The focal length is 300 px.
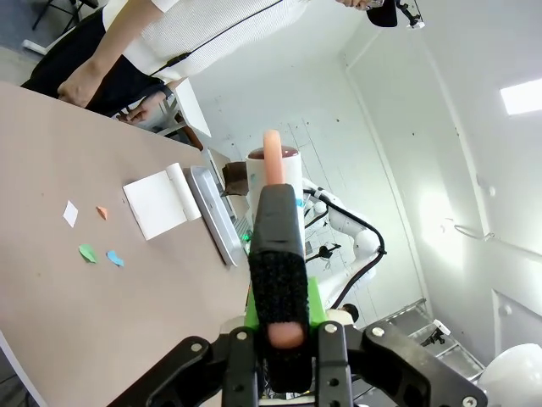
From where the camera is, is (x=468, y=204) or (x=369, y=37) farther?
(x=369, y=37)

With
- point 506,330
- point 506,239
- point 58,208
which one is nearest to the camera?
point 58,208

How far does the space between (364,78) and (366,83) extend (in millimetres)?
69

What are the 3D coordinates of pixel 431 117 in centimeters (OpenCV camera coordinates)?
(143.9, -94.7, 249.4)

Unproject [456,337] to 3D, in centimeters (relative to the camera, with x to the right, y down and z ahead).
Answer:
(245.4, 161.3, 345.8)

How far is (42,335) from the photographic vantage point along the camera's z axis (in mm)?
201

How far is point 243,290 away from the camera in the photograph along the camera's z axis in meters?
1.058

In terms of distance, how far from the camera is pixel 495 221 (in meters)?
2.112

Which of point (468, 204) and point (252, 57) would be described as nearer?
point (468, 204)

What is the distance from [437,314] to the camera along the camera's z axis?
3.917m

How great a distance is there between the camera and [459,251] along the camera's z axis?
2.863 meters

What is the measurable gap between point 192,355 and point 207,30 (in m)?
0.734

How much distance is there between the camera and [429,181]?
9.899ft

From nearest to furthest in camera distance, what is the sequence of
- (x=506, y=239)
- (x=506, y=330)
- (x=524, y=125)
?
(x=524, y=125) < (x=506, y=239) < (x=506, y=330)

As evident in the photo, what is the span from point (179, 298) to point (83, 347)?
28.7cm

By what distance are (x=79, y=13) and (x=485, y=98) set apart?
3.049 meters

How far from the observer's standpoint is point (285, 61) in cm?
358.5

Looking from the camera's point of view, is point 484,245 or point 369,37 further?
point 369,37

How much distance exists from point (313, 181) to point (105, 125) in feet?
11.839

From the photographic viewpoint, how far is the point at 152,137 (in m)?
0.729

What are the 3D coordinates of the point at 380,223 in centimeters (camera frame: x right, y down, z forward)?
(142.6, 5.6, 403.4)

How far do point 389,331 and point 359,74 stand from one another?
13.280ft

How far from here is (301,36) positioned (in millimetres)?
3022
